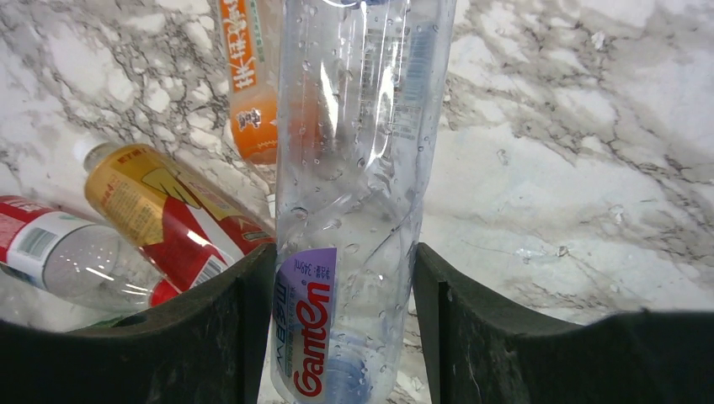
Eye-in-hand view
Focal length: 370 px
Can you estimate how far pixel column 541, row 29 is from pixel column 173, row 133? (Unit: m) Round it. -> approx. 0.31 m
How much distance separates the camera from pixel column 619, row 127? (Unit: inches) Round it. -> approx. 10 in
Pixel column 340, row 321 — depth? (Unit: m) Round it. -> approx. 0.12 m
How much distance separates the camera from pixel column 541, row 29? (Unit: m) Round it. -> approx. 0.26 m
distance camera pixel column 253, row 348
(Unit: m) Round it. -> approx. 0.11 m
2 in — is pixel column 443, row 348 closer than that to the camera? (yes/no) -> no
